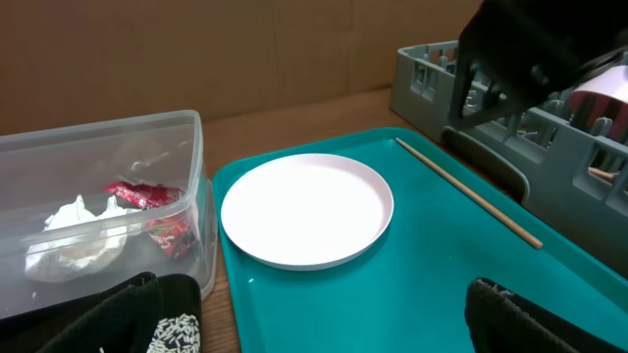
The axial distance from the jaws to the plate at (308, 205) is 247 millimeters.
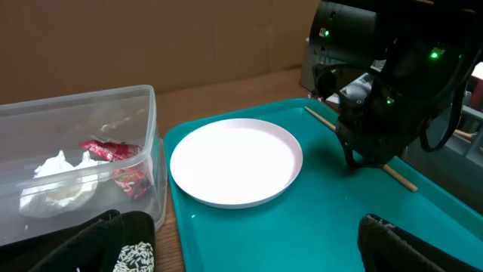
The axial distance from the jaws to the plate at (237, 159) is 245 millimeters.
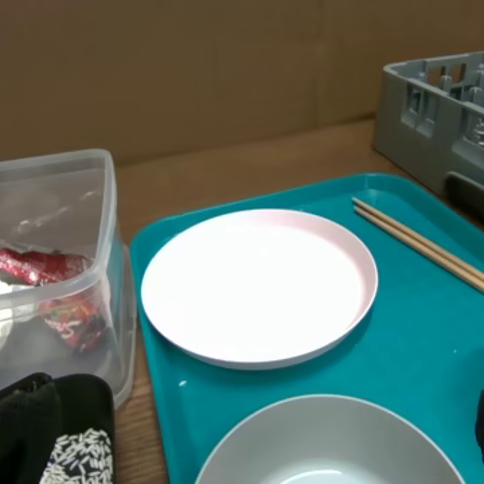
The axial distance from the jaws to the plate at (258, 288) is 238 millimeters.
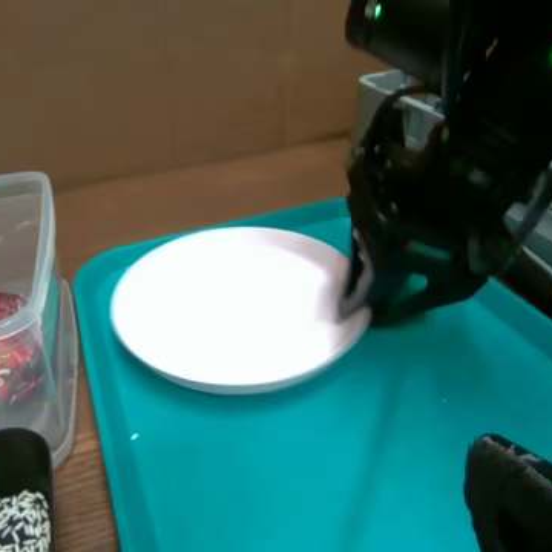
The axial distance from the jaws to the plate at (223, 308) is 260 millimeters.
